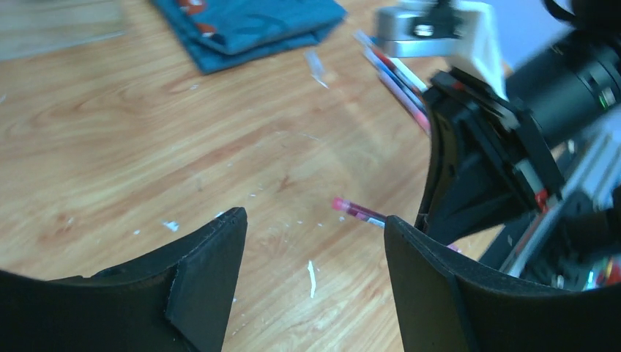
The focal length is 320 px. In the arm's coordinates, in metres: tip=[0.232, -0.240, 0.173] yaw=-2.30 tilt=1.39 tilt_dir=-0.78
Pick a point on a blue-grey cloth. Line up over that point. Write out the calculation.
Blue-grey cloth: at (231, 32)
Going straight down, the gripper lands at: (265, 283)
Offset right in the picture ≈ -0.070 m
Offset up in the picture ≈ 0.243 m
Picture right, in the arm's axes = (cos(yaw), sin(yaw)) = (cos(-2.30), sin(-2.30)) = (-0.666, -0.746)
Picture up, in the arm's axes = (-sin(yaw), cos(yaw)) = (0.746, -0.666)
Move = offset right * picture right + offset up * picture up = -0.070 * (-0.666, -0.746) + 0.243 * (0.746, -0.666) = (0.228, -0.110) m
Target = tip + move = (0.232, -0.240) + (0.228, -0.110) = (0.460, -0.350) m
Length of the move = sqrt(0.228^2 + (-0.110)^2) = 0.253 m
Lined up to begin with (within 0.02 m)? 0.253 >= 0.02, so no
